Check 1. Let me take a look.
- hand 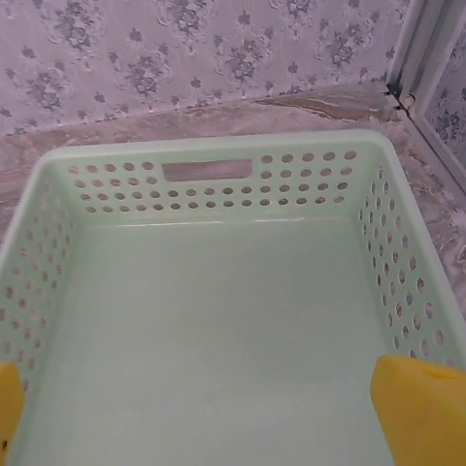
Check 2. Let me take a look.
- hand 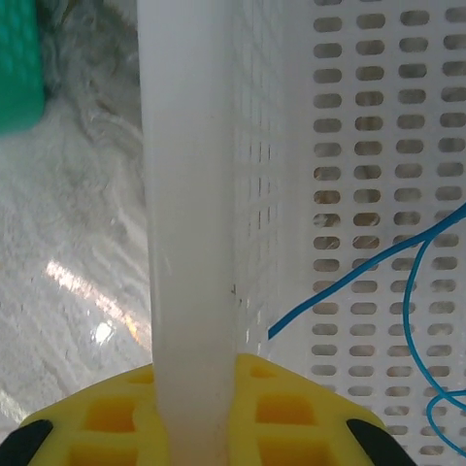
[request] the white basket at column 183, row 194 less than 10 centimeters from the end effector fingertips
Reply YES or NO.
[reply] YES
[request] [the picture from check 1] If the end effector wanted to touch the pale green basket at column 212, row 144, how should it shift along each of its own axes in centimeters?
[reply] 1.4 right, 1.3 up, 20.6 forward
